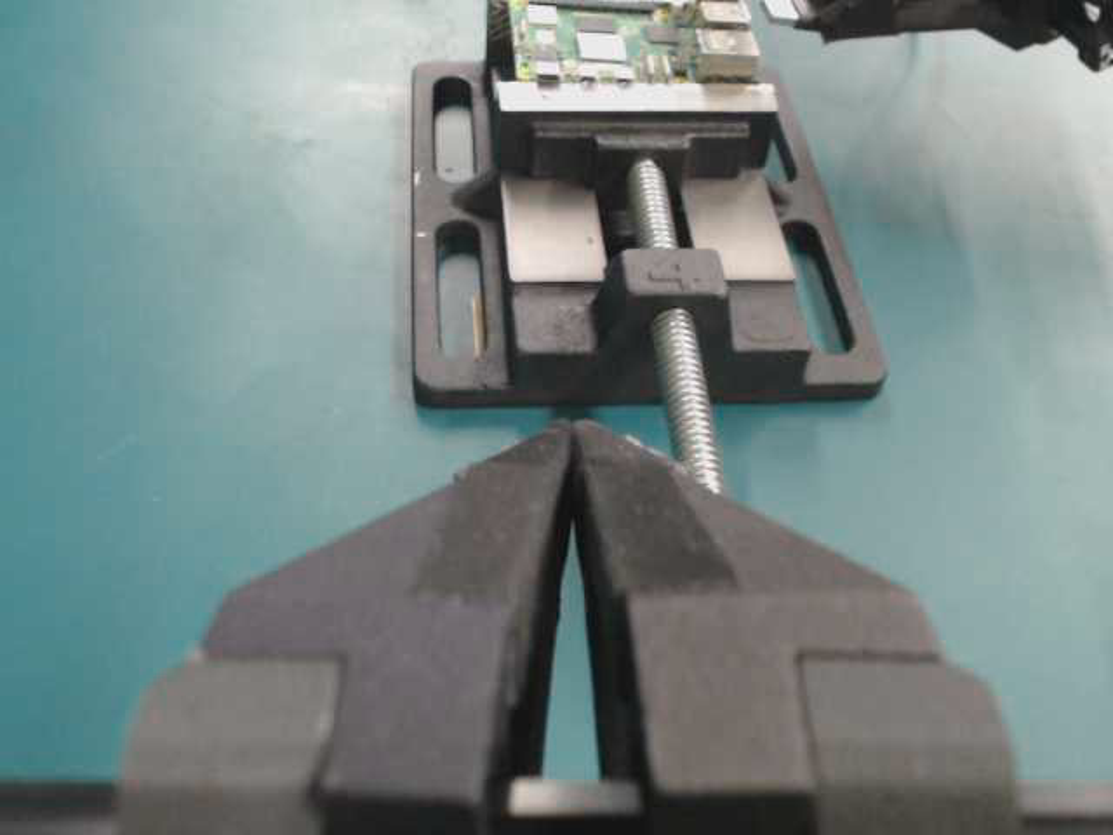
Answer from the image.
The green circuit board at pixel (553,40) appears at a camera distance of 42 cm.
